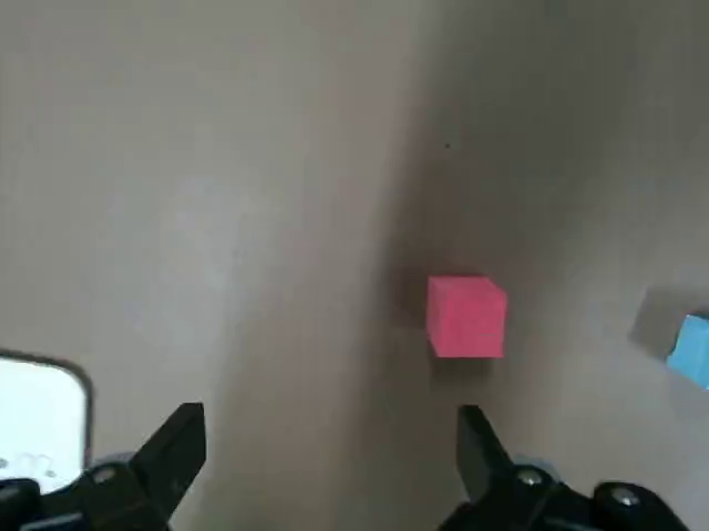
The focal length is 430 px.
Q: Which way is the red foam block @ 465,316 from the gripper, left or right? Tell me briefly.
A: The red foam block @ 465,316? right.
Q: By how much should the gripper move forward to bring its tips level with the red foam block @ 465,316? Tell me briefly.
A: 22.3 centimetres ahead.
